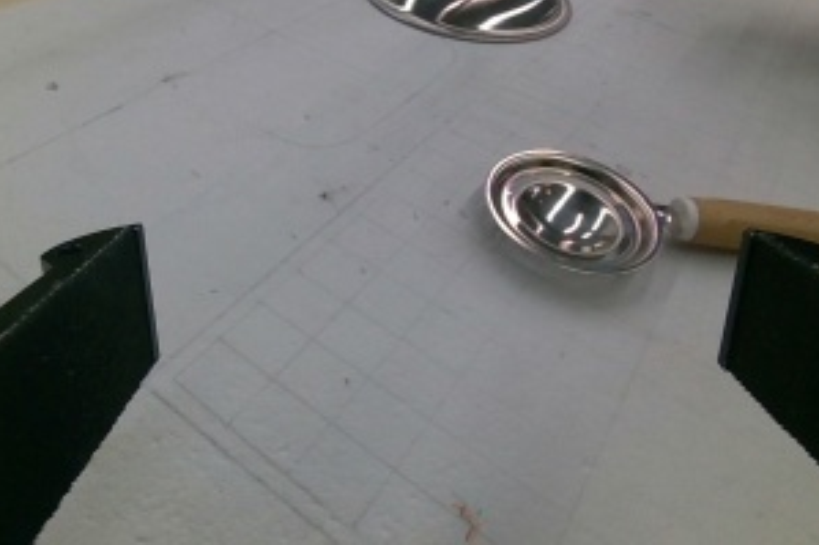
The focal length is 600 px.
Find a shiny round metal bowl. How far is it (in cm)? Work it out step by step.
Pixel: (568, 209)
Opposite edges: (485, 184), (659, 242)
Apparent span = sqrt((659 - 485)^2 + (242 - 184)^2) = 183 px
Real span: about 7.4 cm
Distance from the camera = focal length * real span / apparent span = 600 * 7.4 / 183 = 24.3 cm
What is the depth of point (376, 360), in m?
0.195
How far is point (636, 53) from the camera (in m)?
0.386
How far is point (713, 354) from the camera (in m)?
0.212
